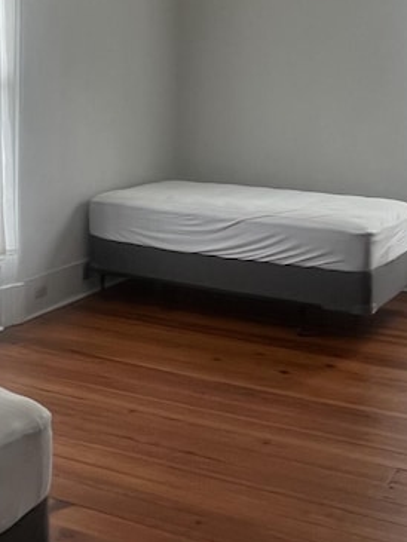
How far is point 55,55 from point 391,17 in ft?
7.05

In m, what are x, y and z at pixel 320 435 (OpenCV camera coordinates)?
(0.44, 0.61, 3.36)

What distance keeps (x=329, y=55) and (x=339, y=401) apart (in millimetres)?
2604

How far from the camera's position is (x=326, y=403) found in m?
3.68

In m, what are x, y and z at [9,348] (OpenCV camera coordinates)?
(-0.96, 0.37, 4.24)

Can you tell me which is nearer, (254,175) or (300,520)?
(300,520)

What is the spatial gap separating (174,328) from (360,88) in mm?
2013

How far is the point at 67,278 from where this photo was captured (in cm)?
503

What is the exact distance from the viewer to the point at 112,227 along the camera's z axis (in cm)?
497

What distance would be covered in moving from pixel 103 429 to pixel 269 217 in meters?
1.70

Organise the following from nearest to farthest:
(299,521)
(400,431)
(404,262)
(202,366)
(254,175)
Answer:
1. (299,521)
2. (400,431)
3. (202,366)
4. (404,262)
5. (254,175)

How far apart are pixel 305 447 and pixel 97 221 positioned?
2.24 metres

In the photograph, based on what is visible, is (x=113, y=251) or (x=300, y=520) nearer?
(x=300, y=520)

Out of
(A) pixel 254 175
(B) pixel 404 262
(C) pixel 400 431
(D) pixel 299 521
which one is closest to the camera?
(D) pixel 299 521

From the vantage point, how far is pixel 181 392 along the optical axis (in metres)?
3.76

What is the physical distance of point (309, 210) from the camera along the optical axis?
4673mm

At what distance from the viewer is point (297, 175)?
18.6ft

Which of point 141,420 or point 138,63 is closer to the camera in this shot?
point 141,420

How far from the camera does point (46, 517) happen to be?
2074 millimetres

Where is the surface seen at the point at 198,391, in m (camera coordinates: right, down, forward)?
(-0.03, 0.51, 3.78)

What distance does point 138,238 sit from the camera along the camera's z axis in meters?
4.93

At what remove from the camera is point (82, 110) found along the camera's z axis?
193 inches

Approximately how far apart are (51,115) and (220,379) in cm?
178
